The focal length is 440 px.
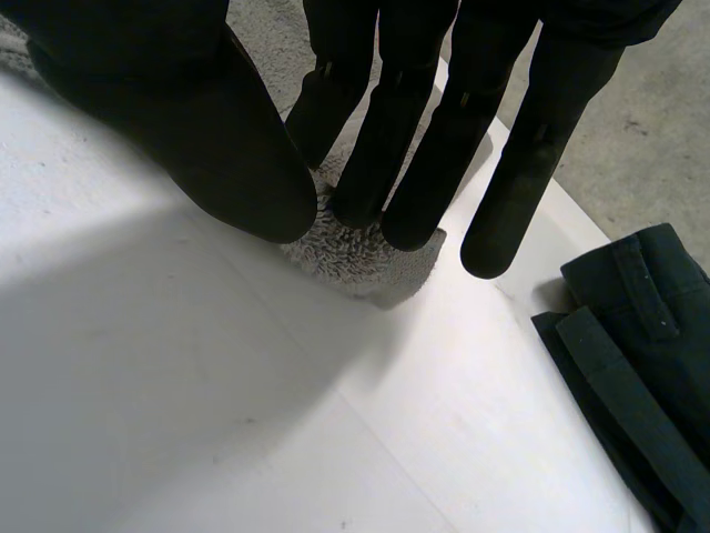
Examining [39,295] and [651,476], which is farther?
[651,476]

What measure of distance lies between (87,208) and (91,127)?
0.127ft

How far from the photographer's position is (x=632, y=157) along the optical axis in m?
0.55

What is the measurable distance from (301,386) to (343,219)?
0.06m

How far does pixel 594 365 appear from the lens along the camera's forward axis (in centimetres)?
23.4

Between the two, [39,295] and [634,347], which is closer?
[39,295]

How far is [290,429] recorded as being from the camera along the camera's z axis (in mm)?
131

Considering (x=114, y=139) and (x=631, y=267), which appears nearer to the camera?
(x=114, y=139)

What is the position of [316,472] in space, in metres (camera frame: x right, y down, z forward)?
(-0.010, 0.062, 0.128)

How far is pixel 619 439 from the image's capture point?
0.23m

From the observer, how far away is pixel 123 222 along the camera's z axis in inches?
5.45

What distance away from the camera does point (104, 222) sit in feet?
0.44

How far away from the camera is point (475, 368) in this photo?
208mm

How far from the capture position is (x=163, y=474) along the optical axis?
0.339 feet

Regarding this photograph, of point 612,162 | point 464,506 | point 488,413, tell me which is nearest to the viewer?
point 464,506

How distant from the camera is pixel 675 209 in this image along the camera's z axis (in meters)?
0.55

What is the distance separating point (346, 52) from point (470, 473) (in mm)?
154

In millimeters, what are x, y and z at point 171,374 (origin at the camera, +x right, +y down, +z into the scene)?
(-49, 31, 119)

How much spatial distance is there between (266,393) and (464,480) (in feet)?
0.28

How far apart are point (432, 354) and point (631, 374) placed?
0.12m

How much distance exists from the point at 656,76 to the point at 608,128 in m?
0.07

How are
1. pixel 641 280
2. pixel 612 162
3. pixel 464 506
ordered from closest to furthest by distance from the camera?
pixel 464 506, pixel 641 280, pixel 612 162

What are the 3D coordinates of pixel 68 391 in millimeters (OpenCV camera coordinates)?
(-66, 30, 102)
